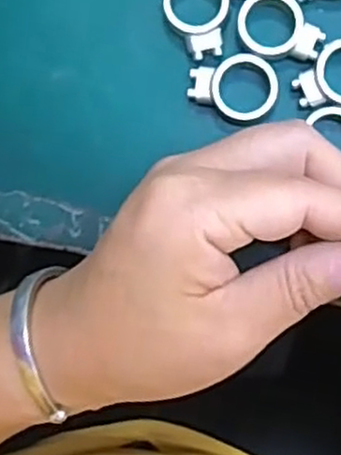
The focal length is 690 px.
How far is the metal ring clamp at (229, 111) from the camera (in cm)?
26.6
